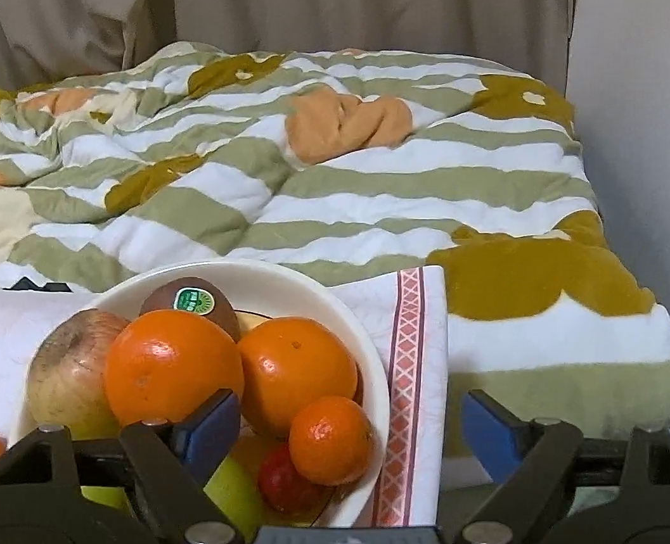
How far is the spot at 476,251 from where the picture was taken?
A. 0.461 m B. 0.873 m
A.
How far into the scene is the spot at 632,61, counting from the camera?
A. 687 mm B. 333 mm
A.
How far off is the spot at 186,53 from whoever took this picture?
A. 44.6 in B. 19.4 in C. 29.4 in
A.
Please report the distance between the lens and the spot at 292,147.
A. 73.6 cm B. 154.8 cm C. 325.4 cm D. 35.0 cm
A.
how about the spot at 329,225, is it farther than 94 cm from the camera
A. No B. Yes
A.
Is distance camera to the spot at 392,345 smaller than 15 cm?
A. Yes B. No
B.
